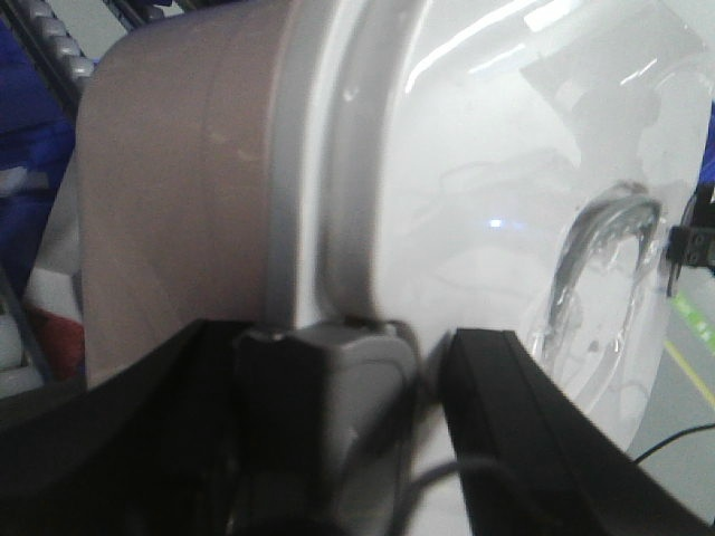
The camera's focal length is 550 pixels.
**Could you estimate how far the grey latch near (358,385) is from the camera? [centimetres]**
9.2

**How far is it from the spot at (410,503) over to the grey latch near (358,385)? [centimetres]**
4.7

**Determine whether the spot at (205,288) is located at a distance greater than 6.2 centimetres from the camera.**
Yes

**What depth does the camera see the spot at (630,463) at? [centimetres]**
7.0

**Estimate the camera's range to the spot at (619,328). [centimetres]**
21.5

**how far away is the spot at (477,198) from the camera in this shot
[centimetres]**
11.6

